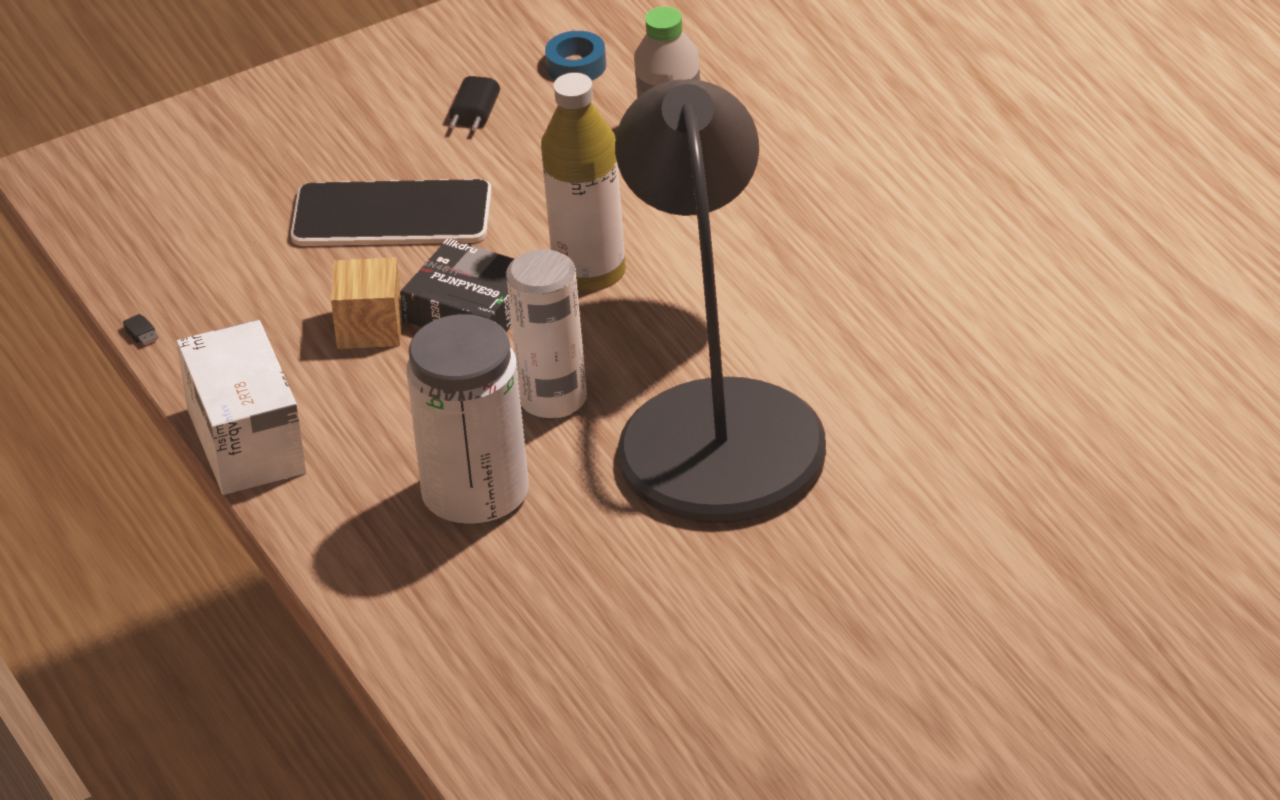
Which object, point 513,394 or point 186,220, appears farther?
point 186,220

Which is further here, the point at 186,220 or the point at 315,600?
the point at 186,220

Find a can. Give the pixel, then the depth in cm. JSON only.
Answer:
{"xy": [547, 333], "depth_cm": 381.1}

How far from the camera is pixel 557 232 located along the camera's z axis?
3961 millimetres

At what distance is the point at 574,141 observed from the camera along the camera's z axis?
390.0 cm

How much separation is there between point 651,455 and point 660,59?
1.342ft

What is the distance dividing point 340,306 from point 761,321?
1.097ft

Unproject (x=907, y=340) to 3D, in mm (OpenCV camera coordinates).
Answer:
(211, -47, 3918)

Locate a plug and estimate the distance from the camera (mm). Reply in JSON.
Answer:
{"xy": [140, 329], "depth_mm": 3976}

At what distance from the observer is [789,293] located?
3972mm

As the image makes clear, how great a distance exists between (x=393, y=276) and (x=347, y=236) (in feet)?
0.407

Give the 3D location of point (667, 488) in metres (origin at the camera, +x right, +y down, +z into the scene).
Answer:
(0.021, 0.067, 3.774)

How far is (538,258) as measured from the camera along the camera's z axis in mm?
3811

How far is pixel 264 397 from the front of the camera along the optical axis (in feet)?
12.478

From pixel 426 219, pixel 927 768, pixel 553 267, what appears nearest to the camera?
pixel 927 768

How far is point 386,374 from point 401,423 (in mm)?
62

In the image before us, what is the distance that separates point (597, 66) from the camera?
13.781 feet

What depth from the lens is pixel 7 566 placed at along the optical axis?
5.101 metres

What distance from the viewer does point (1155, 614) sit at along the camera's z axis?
3.660 m
